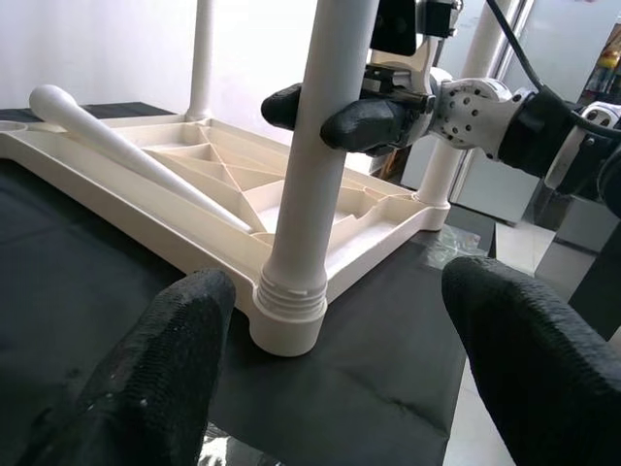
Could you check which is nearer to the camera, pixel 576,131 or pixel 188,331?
Pixel 188,331.
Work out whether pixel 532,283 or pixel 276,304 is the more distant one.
Pixel 276,304.
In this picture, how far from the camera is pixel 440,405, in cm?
27.2 cm.
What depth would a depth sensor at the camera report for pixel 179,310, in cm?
7.5 cm.
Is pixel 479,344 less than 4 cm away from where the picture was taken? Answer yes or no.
No.
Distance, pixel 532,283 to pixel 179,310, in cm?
6.8 cm.
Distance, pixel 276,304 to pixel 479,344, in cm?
19.0 cm.
